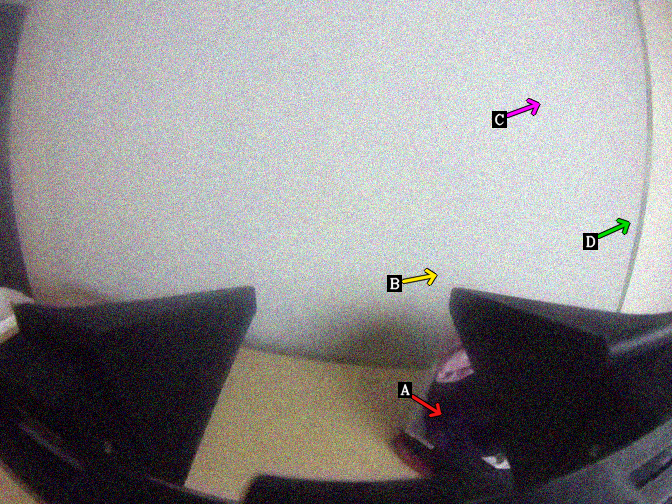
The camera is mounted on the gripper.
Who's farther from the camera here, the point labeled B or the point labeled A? The point labeled B.
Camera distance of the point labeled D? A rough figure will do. 504 millimetres.
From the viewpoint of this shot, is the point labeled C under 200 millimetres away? Nope.
